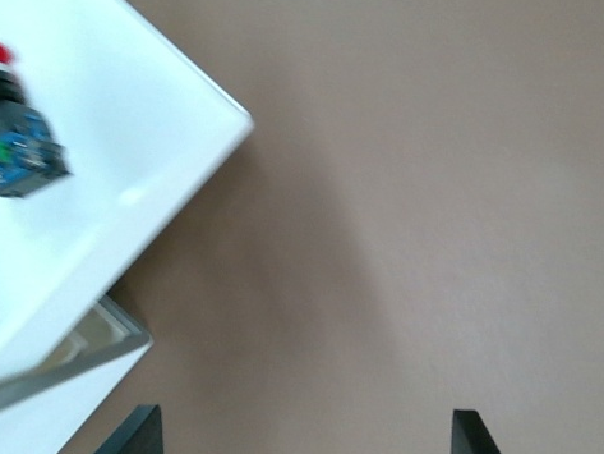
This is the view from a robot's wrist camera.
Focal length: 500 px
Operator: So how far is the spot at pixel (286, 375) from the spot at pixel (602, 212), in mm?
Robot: 288
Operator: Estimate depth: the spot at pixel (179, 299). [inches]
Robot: 16.9
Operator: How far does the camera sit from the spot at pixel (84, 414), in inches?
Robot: 16.4
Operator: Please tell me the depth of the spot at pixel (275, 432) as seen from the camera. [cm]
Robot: 41.2
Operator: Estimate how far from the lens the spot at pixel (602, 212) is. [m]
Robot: 0.374
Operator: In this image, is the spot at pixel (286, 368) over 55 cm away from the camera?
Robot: No.
